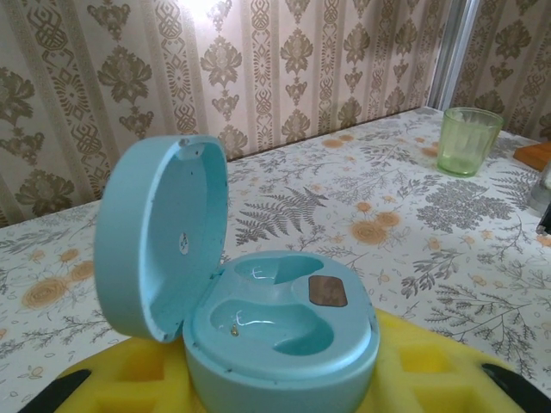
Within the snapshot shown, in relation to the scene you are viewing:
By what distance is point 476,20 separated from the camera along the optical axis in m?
0.721

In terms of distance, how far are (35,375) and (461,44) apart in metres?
0.928

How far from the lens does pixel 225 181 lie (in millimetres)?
99

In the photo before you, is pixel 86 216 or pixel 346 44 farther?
pixel 346 44

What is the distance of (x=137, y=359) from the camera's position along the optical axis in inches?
2.65

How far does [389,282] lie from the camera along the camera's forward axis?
35.4 cm

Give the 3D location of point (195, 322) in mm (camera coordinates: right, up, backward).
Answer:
(-16, -23, -66)

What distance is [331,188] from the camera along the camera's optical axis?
1.671 ft

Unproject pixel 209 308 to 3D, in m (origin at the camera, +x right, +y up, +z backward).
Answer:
(-0.014, -0.021, -0.070)

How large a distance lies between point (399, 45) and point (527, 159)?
0.338m

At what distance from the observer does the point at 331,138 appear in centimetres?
66.0

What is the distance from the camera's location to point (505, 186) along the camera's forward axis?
0.510 m

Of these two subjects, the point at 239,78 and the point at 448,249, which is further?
the point at 239,78

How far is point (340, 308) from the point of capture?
0.070 meters

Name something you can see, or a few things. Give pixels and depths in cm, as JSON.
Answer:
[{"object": "lid", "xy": [160, 242], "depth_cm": 7.4}]

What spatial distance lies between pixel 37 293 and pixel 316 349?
38.3 centimetres

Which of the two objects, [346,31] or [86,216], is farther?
[346,31]

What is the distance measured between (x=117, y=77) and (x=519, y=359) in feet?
1.781
